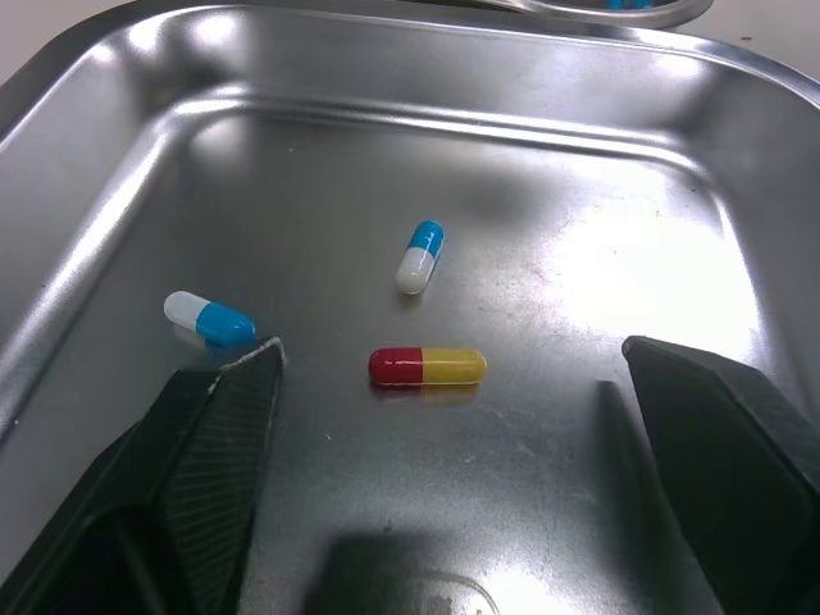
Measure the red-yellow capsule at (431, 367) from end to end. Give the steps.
Physical size ≈ 2.3 cm
Edge pixels: (369, 367), (486, 367)
Size in the image = 486 - 369 = 117 px
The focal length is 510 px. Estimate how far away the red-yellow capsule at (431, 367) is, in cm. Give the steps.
Depth = focal length · physical size / size in the image = 510 · 2.3 / 117 = 10.0 cm
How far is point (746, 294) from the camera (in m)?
0.120
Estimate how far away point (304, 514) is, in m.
0.088
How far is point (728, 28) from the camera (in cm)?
19.1
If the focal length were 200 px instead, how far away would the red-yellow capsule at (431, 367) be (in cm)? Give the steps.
Depth = focal length · physical size / size in the image = 200 · 2.3 / 117 = 3.9 cm
